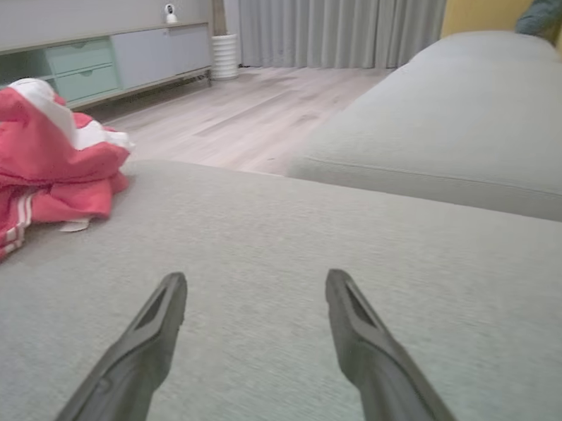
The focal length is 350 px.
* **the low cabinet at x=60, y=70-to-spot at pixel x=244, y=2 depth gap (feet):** 6.2
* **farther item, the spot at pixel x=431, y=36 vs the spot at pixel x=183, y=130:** spot at pixel x=431, y=36
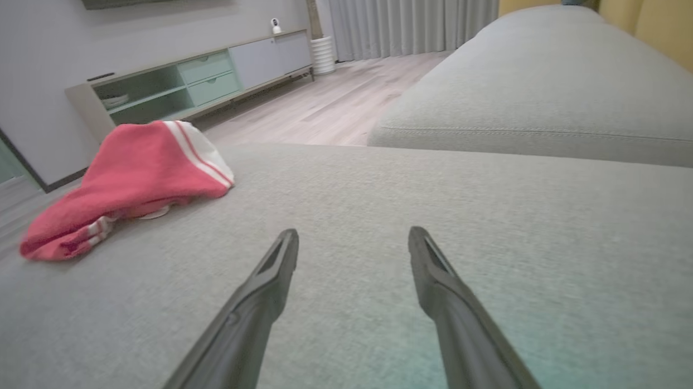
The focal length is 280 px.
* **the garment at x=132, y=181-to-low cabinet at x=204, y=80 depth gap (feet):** 6.0
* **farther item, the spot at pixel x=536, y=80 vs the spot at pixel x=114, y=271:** spot at pixel x=536, y=80
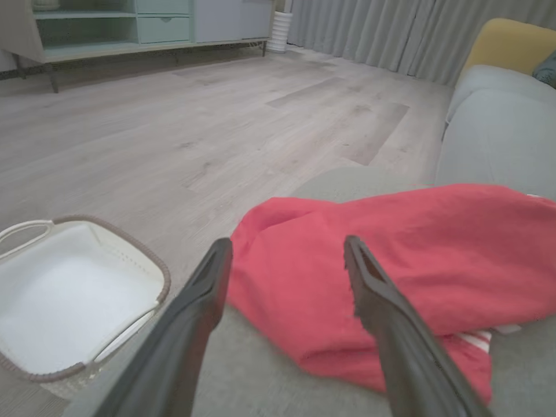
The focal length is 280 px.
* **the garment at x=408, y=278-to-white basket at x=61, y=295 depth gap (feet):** 1.0
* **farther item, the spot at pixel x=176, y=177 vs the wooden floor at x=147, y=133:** wooden floor at x=147, y=133
